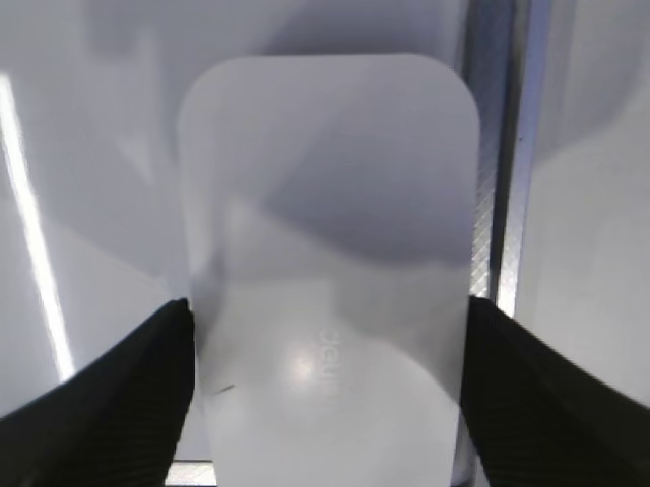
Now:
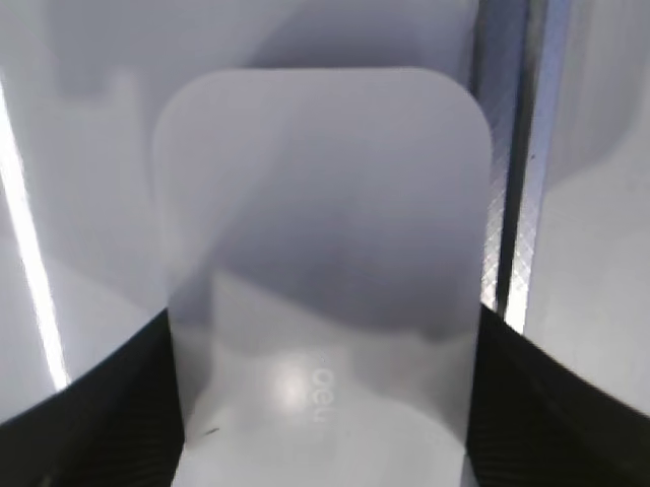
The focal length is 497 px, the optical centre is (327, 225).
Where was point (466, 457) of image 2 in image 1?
[461, 416]
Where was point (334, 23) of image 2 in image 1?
[338, 20]
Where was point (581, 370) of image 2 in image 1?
[573, 350]
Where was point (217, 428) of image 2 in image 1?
[233, 385]
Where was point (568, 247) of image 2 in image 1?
[558, 230]
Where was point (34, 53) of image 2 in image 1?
[63, 47]
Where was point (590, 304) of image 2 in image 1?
[580, 286]
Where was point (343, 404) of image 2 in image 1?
[346, 362]
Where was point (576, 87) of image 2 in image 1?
[562, 79]
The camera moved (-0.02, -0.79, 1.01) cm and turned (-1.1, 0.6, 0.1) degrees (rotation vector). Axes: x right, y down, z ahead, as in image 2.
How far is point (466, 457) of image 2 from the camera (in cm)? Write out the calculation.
Match in image 1: (461, 416)
Lens distortion: small
Without the rotation = (461, 416) rotated by (1.1, -0.6, -0.1) degrees = (455, 404)
Parallax in y = 404 − 457 = -53 px
Pixels from centre = 404 − 225 = 179 px
Depth = (focal length × move down − pixels from centre × move ahead) / parallax = (497 × (-0.79) − 179 × 1.01) / (-53) = (-392.63 − 180.79) / (-53) = -573.42 / (-53) = 10.8 cm
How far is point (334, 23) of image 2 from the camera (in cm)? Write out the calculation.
Match in image 1: (338, 20)
Lens distortion: small
Without the rotation = (338, 20) rotated by (1.1, -0.6, -0.1) degrees = (332, 9)
Parallax in y = 9 − 23 = -14 px
Pixels from centre = 9 − 225 = -216 px
Depth = (focal length × move down − pixels from centre × move ahead) / parallax = (497 × (-0.79) − (-216) × 1.01) / (-14) = (-392.63 − (-218.16)) / (-14) = -174.47 / (-14) = 12.5 cm
